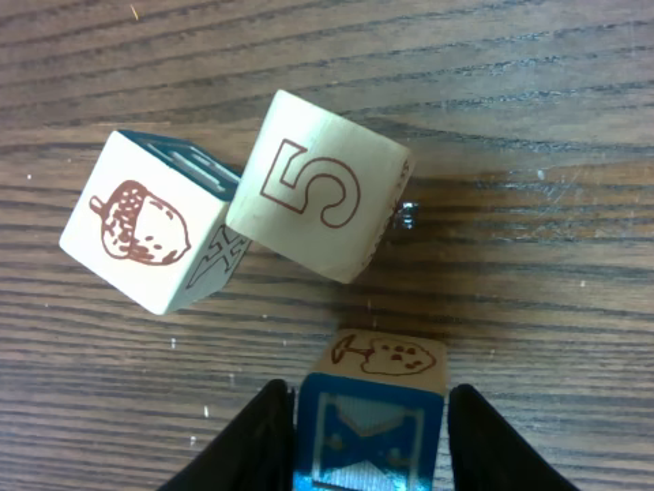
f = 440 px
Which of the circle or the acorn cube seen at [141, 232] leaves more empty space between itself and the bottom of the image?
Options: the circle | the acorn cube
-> the acorn cube
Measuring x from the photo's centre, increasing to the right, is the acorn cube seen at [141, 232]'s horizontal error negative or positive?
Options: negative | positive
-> negative
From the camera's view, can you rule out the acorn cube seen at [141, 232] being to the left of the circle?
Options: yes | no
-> no
